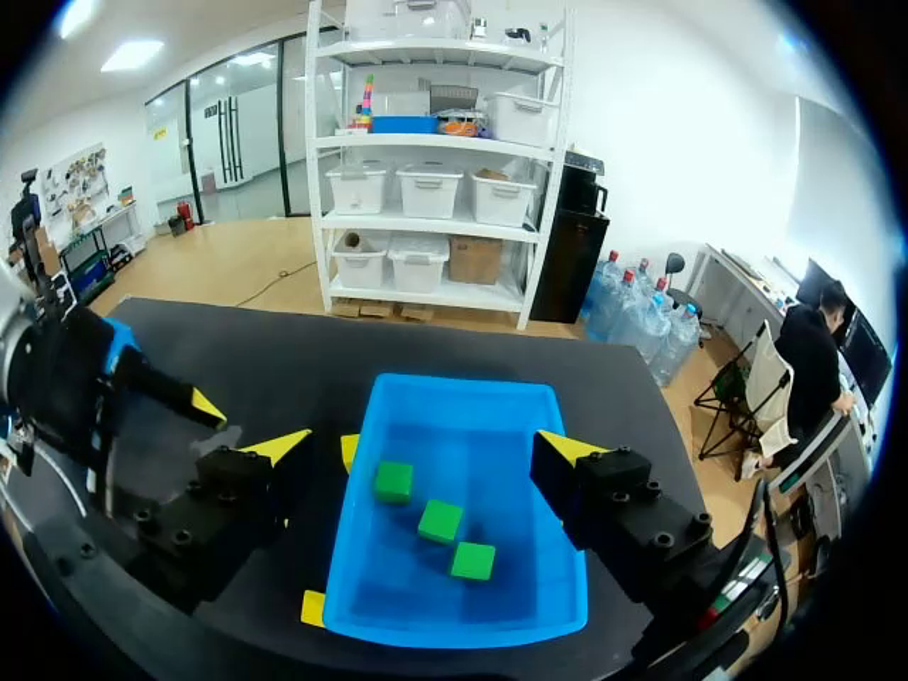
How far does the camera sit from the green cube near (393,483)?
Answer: 227 mm
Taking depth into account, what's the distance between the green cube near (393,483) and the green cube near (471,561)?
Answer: 93 mm
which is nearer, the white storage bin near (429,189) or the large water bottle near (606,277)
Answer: the white storage bin
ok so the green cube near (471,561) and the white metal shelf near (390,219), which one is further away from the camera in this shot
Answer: the white metal shelf
